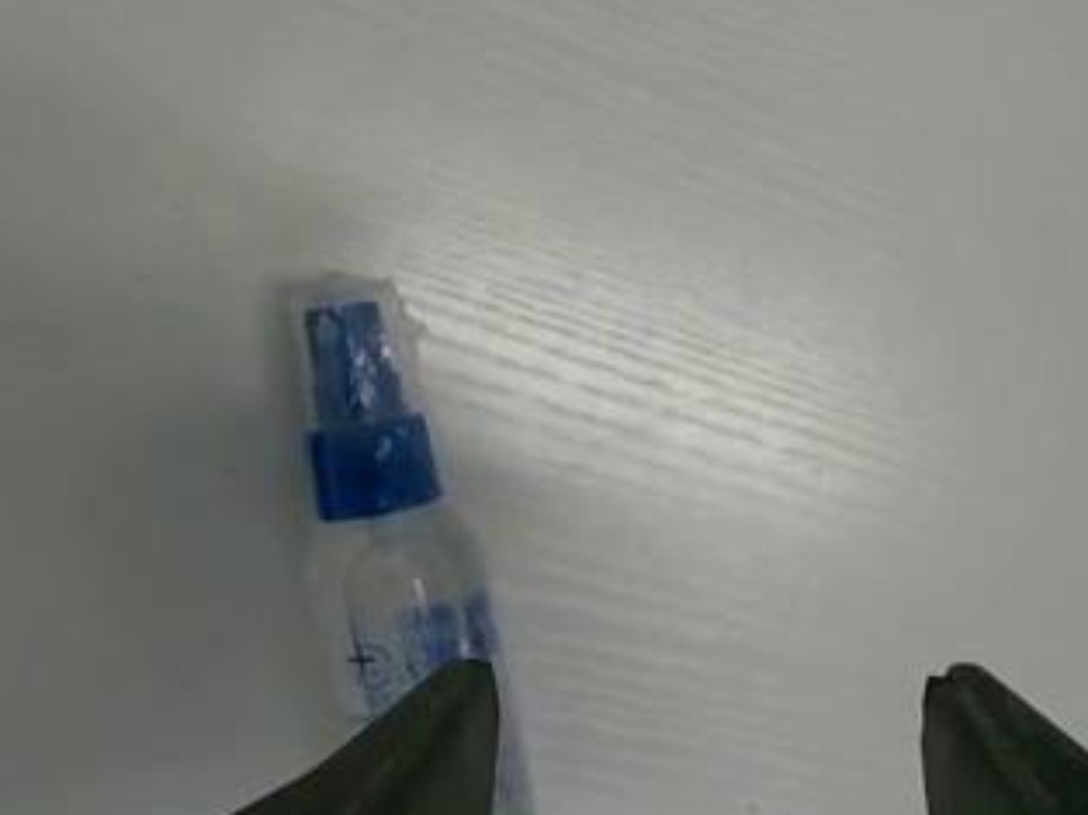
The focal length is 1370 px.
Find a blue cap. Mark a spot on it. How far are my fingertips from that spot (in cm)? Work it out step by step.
Where the fingertips would meet: pixel (706, 683), depth: about 14.9 cm
Blue cap: pixel (372, 452), depth: about 24.1 cm
Forward = object depth - fingertip depth = 24.1 - 14.9 = 9.2 cm
Right of the fingertips: about -6.1 cm
Down from the fingertips: about -2.7 cm
Distance = sqrt(forward^2 + right^2 + down^2) = sqrt(9.2^2 + (-6.1)^2 + (-2.7)^2) = 11.4 cm
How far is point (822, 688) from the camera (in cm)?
29.7
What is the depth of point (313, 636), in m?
0.263
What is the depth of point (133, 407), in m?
0.248
